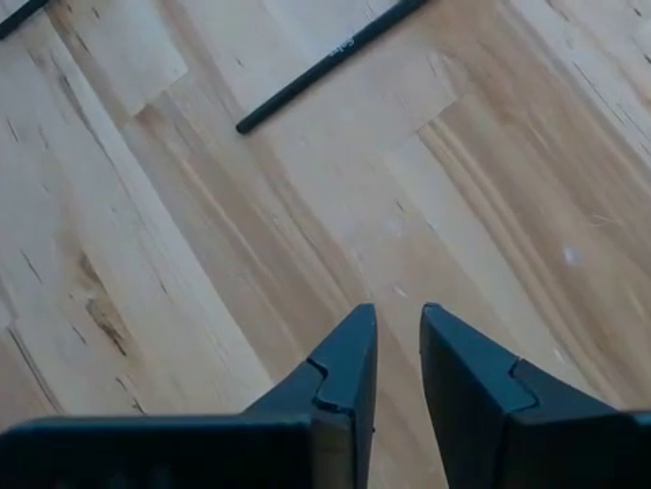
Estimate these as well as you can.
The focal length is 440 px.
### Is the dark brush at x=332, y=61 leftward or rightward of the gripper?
Left.

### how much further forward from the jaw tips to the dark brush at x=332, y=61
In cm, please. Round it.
10cm.

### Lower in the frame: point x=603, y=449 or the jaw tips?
Point x=603, y=449.

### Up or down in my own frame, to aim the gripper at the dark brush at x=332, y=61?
Up.

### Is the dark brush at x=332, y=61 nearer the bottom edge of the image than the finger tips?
No.

